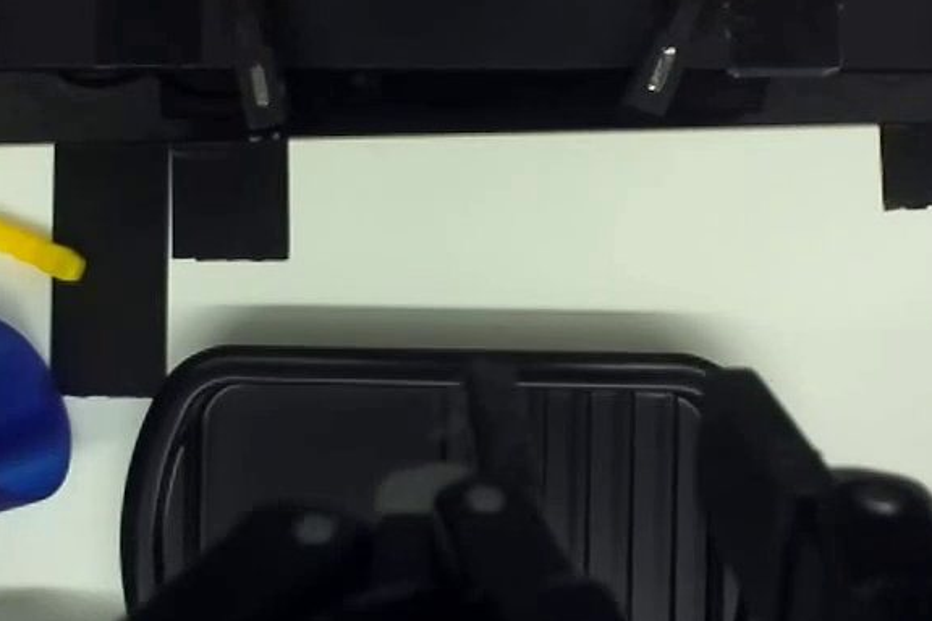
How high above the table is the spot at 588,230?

Relative to the table, the height of the spot at 588,230 is 0.0 cm.

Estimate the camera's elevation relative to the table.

The camera is 48.6 cm above the table.

